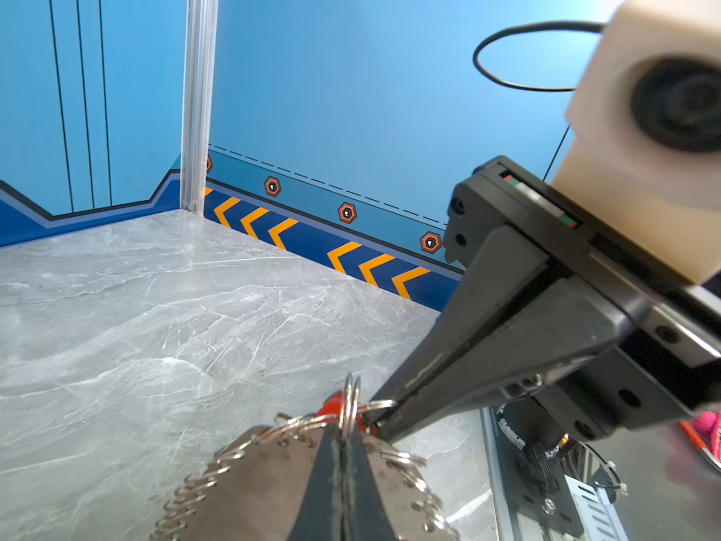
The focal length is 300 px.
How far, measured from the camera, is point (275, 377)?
36.0 centimetres

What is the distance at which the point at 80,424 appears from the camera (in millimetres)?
250

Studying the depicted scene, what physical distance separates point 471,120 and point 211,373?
58.7 centimetres

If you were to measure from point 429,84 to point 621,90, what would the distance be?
0.598 m

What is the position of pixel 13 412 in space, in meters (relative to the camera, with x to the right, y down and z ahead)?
(-0.296, 0.113, 0.240)

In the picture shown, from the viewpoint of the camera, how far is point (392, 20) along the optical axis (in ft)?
1.846

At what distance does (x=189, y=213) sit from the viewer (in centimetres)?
70.6

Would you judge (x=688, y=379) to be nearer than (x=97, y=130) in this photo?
Yes

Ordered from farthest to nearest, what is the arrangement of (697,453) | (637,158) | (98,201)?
(98,201)
(697,453)
(637,158)

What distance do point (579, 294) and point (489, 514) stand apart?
0.297 meters

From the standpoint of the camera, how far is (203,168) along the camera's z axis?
28.97 inches

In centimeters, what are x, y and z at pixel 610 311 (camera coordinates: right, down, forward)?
(7.3, 1.1, 9.4)

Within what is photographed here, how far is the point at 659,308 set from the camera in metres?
0.100

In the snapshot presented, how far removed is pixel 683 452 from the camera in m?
0.475

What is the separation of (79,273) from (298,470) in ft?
1.633

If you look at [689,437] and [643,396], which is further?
[689,437]

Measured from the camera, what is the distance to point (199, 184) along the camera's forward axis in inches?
29.32
